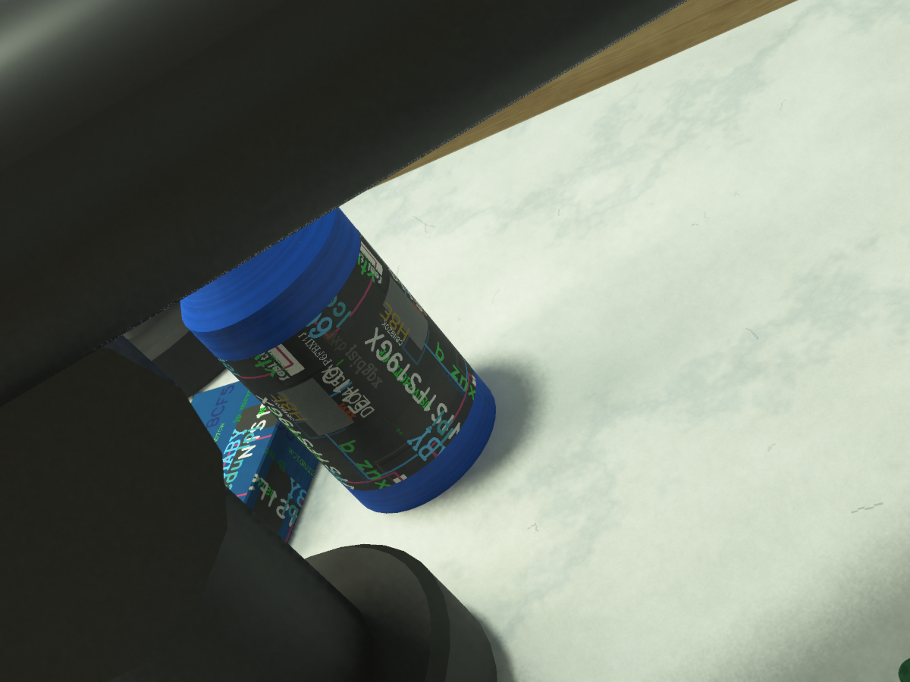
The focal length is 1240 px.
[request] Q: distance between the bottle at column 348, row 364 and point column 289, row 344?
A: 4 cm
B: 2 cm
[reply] B
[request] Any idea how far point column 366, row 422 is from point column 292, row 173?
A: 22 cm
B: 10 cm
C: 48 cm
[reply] A
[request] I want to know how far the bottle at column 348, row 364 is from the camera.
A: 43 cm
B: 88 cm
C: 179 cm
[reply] A
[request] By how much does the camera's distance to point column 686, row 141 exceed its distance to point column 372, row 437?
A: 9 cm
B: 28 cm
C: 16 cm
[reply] A
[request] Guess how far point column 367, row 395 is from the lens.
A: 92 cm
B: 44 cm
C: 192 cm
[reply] B
